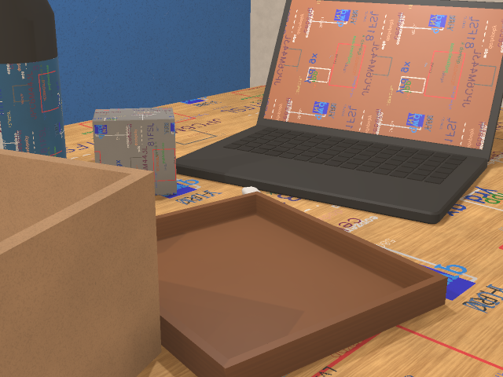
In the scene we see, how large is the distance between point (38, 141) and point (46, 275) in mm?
300

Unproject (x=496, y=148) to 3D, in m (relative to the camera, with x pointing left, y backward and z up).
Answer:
(-0.311, -0.886, 0.050)

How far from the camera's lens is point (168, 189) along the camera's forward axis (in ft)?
2.337

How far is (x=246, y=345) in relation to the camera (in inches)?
17.39

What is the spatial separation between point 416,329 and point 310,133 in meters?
0.470

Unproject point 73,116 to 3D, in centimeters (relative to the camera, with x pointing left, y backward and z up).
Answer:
(30.2, -118.2, 12.2)

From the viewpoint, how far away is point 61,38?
1131mm

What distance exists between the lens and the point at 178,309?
48.5 centimetres

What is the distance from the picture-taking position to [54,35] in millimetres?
597

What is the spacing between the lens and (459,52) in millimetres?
839

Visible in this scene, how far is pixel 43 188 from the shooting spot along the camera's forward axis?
42.6 centimetres

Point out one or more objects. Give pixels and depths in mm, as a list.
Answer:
- laptop (372, 107): 877 mm
- tray (276, 287): 517 mm

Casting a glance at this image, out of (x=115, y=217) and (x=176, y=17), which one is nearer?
(x=115, y=217)

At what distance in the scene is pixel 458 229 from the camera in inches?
24.91

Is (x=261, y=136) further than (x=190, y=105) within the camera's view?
No

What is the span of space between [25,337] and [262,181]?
0.431m

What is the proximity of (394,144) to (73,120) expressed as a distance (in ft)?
1.914

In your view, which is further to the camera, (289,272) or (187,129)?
(187,129)
